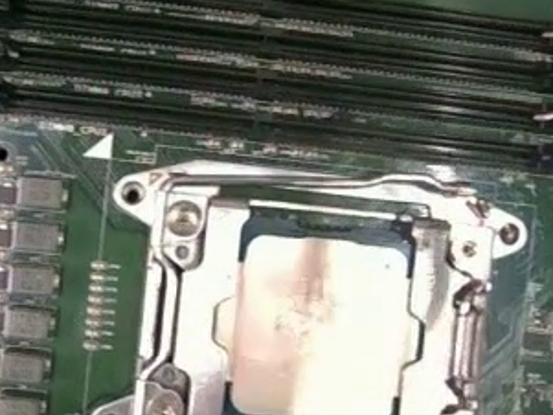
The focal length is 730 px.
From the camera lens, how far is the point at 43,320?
0.535 ft

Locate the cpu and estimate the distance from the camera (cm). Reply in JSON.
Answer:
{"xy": [309, 327], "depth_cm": 17.5}

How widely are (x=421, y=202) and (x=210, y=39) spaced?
0.066 m

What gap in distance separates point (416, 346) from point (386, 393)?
0.014 m

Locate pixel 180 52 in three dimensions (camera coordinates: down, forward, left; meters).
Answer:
(-0.038, 0.178, 0.024)

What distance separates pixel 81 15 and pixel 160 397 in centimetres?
9.3

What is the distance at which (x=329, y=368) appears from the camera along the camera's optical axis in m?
0.175

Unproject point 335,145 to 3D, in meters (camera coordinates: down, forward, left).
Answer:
(-0.015, 0.184, -0.014)

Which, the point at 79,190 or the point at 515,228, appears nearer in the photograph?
the point at 79,190

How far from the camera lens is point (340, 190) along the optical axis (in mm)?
183

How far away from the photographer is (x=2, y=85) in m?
0.161

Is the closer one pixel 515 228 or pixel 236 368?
pixel 236 368

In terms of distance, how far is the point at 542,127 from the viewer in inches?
7.52

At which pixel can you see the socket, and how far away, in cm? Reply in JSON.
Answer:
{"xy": [160, 221], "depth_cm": 17.3}

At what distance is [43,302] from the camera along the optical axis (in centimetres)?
16.9

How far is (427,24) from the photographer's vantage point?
0.189 metres

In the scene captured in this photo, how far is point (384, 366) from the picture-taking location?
7.02 inches

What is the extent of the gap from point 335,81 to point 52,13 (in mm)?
71
